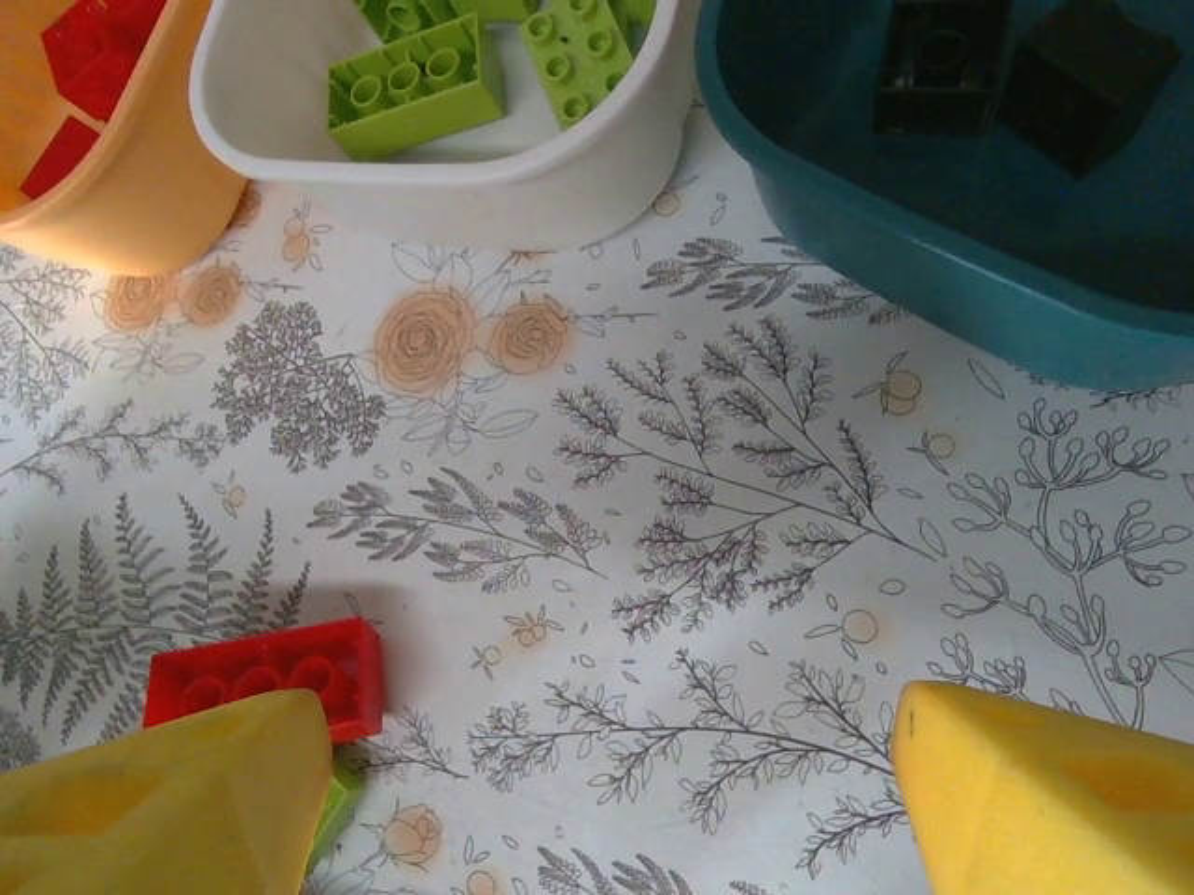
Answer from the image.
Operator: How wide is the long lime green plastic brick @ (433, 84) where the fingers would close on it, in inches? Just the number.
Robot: 1.5
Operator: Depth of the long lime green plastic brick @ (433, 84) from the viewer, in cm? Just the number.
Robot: 26.4
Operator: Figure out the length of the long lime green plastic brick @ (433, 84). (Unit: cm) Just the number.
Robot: 6.7
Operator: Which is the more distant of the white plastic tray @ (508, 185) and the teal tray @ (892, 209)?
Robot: white plastic tray
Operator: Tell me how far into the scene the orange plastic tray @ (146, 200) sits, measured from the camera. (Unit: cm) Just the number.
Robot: 26.3
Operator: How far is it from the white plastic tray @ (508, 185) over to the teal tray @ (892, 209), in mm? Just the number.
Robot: 98
